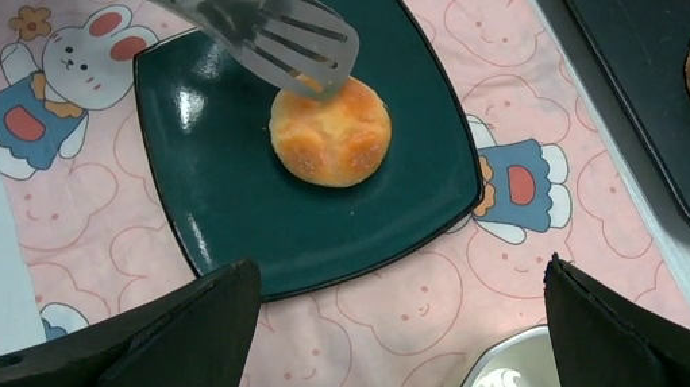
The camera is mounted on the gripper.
> Could you work out how the bun near (332, 143) must move to reach the plate near (232, 204), in terms of the camera's left/right, up/down and forward/back? No need to be exact.
62 millimetres left, 34 millimetres down, 17 millimetres forward.
> Would the bun near (332, 143) be too wide to fit between fingers spread 100 millimetres apart?
Nope.
